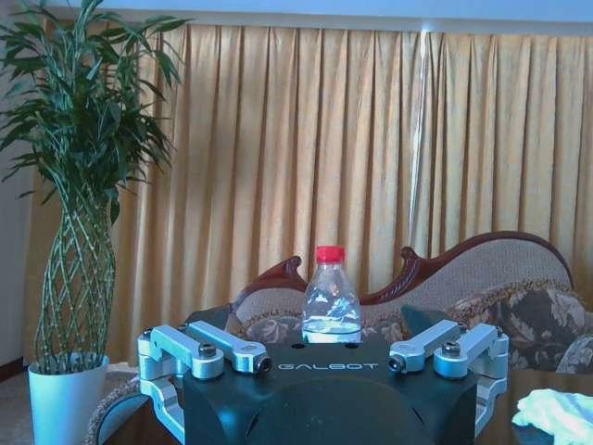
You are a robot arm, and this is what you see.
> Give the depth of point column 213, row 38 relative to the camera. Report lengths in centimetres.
240.7
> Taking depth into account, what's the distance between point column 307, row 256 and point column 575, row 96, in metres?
2.020
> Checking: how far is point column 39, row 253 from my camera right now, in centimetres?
239.3
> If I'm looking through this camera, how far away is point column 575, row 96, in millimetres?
2345
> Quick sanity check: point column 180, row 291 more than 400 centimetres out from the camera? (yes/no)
no
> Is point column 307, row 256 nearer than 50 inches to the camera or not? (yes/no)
no
